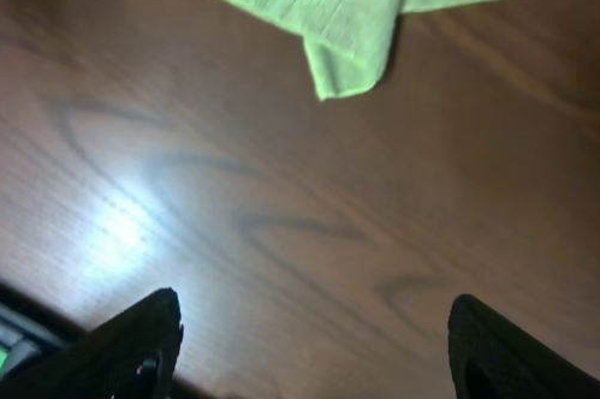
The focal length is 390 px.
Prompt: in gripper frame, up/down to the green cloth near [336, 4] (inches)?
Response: 2.8 in up.

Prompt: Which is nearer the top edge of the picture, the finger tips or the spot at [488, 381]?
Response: The finger tips.

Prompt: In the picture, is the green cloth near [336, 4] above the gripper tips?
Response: Yes.

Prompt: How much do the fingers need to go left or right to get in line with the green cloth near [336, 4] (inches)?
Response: 0.7 in right.

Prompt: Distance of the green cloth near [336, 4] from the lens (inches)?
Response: 13.0 in.

